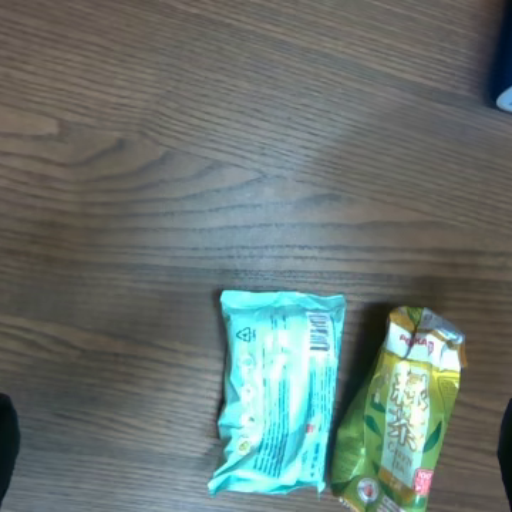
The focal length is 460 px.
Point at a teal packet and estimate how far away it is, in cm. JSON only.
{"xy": [283, 324], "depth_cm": 29.0}
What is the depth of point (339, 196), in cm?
31.7
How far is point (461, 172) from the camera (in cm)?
33.4
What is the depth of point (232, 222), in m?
0.304
